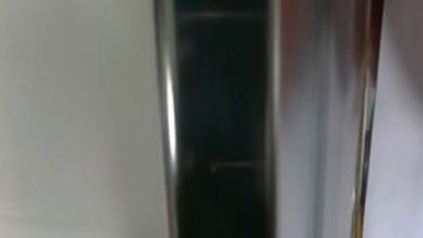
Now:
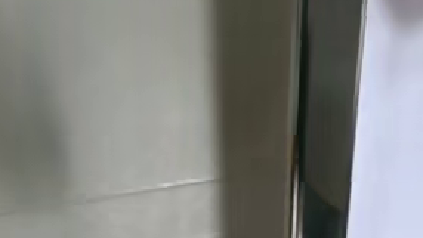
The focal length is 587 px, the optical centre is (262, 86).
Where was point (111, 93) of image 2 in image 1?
out of view
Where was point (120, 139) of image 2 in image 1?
out of view
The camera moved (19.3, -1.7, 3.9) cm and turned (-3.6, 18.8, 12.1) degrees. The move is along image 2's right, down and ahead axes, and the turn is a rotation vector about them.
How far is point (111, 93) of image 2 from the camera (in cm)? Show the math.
In image 1: out of view, so can't triangulate
Estimated depth: about 11.6 cm
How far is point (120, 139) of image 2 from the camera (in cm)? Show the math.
In image 1: out of view, so can't triangulate
Estimated depth: about 12.0 cm
